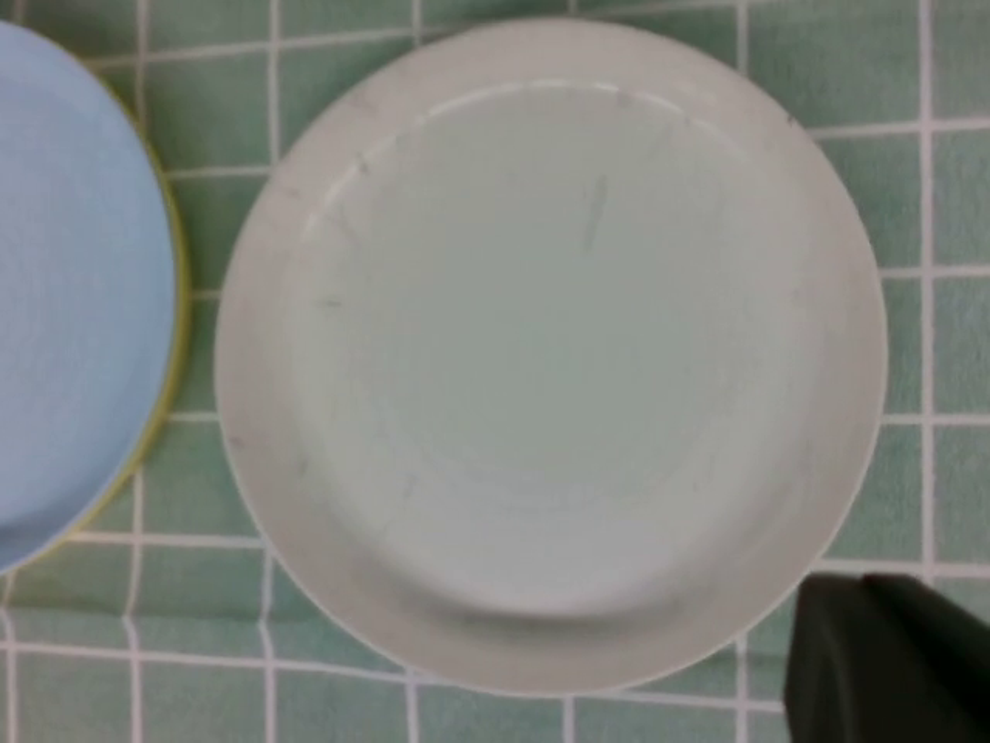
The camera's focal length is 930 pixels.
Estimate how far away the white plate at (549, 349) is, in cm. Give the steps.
True size ≈ 20.0 cm
Edge pixels: (217, 358), (887, 358)
Size in the image = 887 − 217 = 670 px
Depth = focal length × true size ÷ size in the image = 930 × 20.0 ÷ 670 = 27.8 cm
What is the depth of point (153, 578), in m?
0.324
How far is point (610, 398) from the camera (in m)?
0.285
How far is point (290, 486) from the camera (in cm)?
30.1
